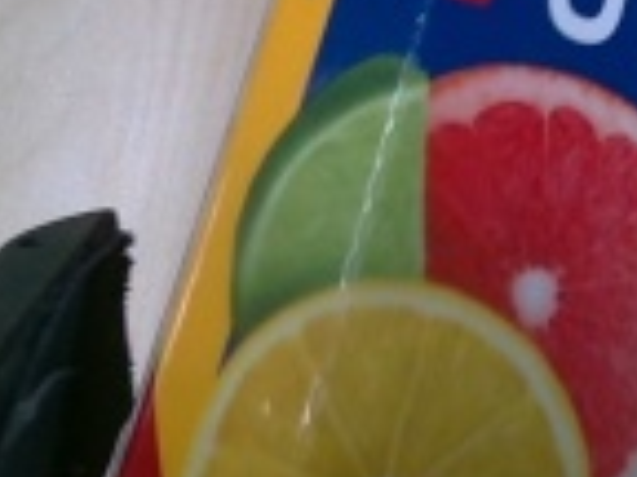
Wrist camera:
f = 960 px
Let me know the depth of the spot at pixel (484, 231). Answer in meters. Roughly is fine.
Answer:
Around 0.08 meters.
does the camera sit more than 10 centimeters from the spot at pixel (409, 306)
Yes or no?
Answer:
No
